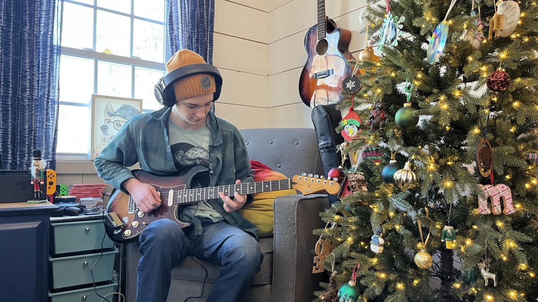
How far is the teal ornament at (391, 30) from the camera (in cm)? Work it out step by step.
Edge pixels: (386, 14), (381, 49)
True size ≈ 12.0 cm
Size in the image = √((386 − 381)² + (49 − 14)²) = 35 px
Focal length ≈ 370 px
Depth = focal length × true size / size in the image = 370 × 12.0 / 35 = 126.9 cm
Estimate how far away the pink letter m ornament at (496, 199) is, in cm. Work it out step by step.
Edge pixels: (477, 210), (515, 210)
True size ≈ 10.9 cm
Size in the image = 515 − 477 = 38 px
Depth = focal length × true size / size in the image = 370 × 10.9 / 38 = 106.1 cm
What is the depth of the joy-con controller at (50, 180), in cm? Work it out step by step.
Edge pixels: (50, 169), (50, 195)
True size ≈ 12.7 cm
Size in the image = 195 − 169 = 26 px
Depth = focal length × true size / size in the image = 370 × 12.7 / 26 = 180.7 cm
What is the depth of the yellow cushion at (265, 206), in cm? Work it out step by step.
Edge pixels: (287, 177), (249, 221)
True size ≈ 24.9 cm
Size in the image = √((287 − 249)² + (221 − 177)²) = 58 px
Depth = focal length × true size / size in the image = 370 × 24.9 / 58 = 158.8 cm
